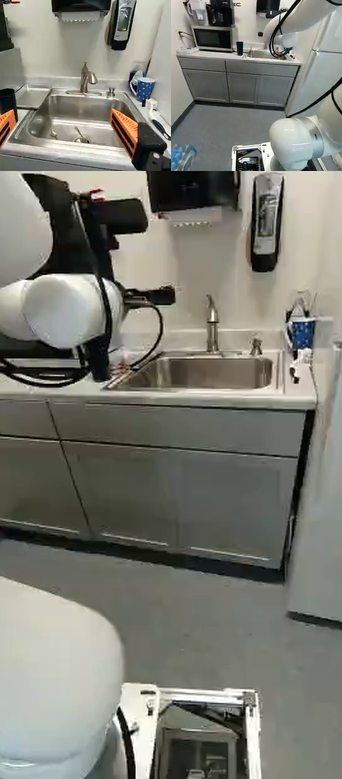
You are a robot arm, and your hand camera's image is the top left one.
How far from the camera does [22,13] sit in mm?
764

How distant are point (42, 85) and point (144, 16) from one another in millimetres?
825

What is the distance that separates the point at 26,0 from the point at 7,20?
19.1cm

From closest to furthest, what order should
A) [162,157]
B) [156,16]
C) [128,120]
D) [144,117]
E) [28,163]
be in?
[162,157]
[128,120]
[28,163]
[144,117]
[156,16]

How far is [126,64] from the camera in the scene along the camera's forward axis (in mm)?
940

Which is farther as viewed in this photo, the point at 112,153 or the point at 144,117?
the point at 144,117

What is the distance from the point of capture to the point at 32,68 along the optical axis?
918 mm

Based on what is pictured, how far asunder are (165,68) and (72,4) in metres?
0.575

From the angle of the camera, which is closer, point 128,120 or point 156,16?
point 128,120

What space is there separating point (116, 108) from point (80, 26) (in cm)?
60.1

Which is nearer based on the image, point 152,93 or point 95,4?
point 95,4

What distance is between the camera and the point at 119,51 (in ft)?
2.959

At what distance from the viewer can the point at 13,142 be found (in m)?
0.443

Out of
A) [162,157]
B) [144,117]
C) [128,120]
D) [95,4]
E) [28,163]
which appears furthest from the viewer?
[144,117]

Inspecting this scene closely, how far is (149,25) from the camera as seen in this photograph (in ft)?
2.729

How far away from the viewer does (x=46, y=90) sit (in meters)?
0.875

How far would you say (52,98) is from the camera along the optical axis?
0.838 metres

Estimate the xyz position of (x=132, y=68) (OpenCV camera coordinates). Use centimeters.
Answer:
(32.1, -11.6, 93.3)

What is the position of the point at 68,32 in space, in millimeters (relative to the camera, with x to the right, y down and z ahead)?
(-121, -365, 833)

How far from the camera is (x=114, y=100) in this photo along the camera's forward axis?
2.829 feet

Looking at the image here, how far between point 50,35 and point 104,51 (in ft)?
1.340

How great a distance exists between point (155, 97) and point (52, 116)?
2.158ft

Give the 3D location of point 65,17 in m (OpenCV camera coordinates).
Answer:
(-0.104, -0.358, 0.623)
